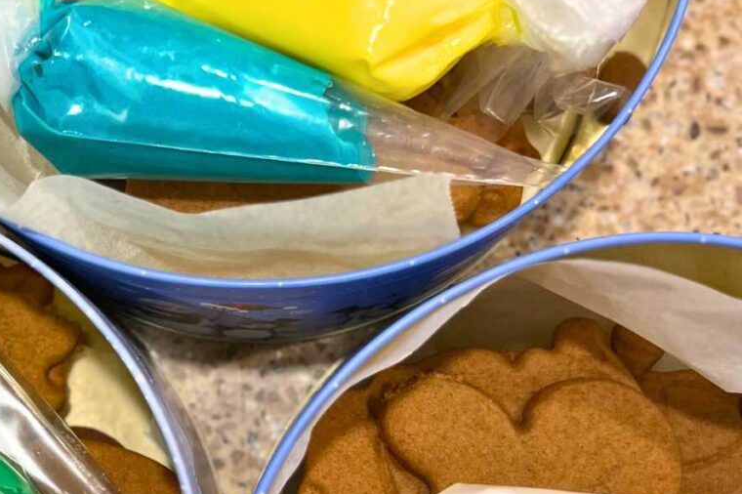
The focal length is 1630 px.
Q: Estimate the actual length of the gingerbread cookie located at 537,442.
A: 73 mm
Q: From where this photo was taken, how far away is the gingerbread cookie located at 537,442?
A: 398 mm
